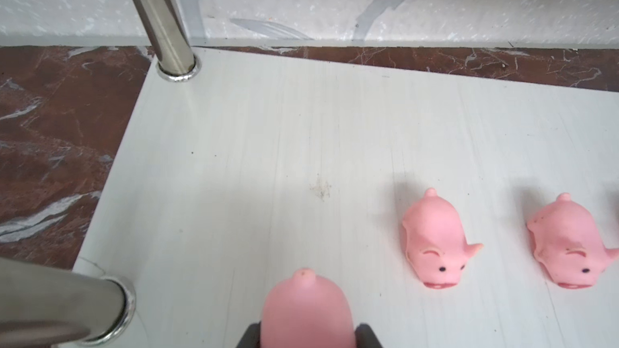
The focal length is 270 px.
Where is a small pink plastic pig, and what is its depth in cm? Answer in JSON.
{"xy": [437, 249], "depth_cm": 14.0}
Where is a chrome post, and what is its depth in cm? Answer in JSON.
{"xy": [160, 11], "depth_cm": 16.4}
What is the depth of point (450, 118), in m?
0.210
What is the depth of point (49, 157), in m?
0.236
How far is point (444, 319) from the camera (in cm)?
14.9
